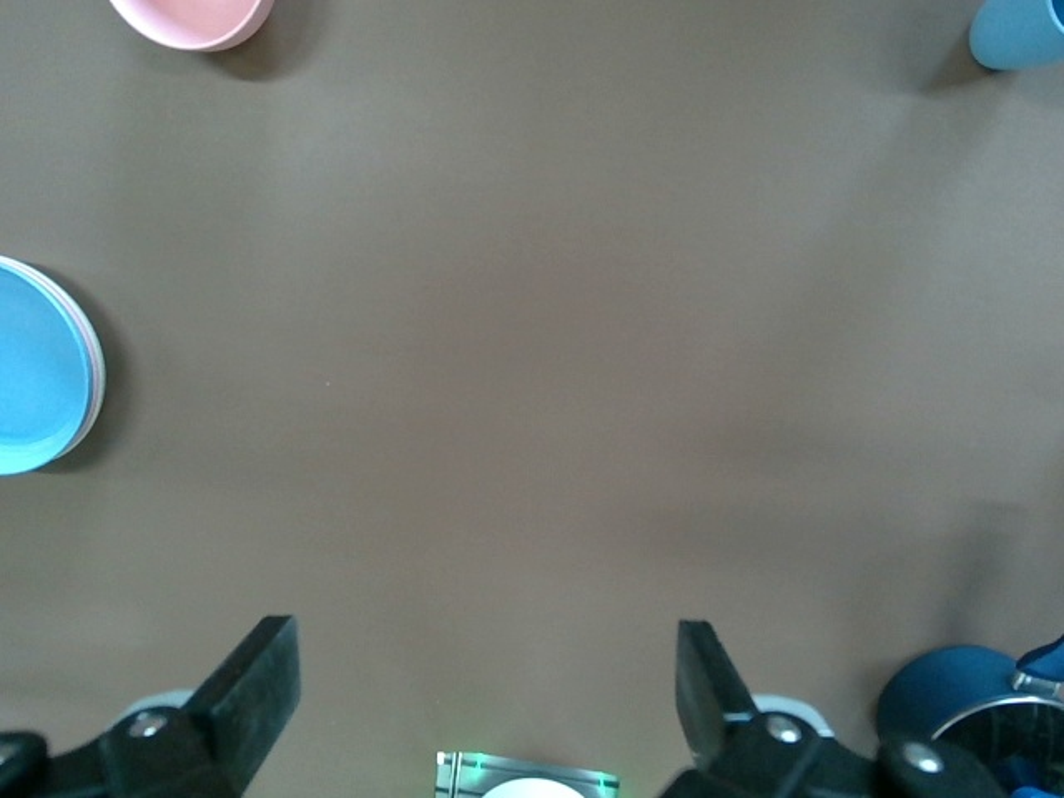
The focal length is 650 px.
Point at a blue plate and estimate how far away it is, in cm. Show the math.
Location: (37, 371)
Opposite edges: (53, 281), (53, 461)
Span in pixels = 461 − 281 = 180 px
Actual span ≈ 16.5 cm
Distance from the camera = focal length × actual span ÷ span in pixels = 650 × 16.5 ÷ 180 = 59.6 cm
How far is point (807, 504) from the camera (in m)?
0.594
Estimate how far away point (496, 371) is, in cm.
58.2
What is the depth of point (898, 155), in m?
0.521
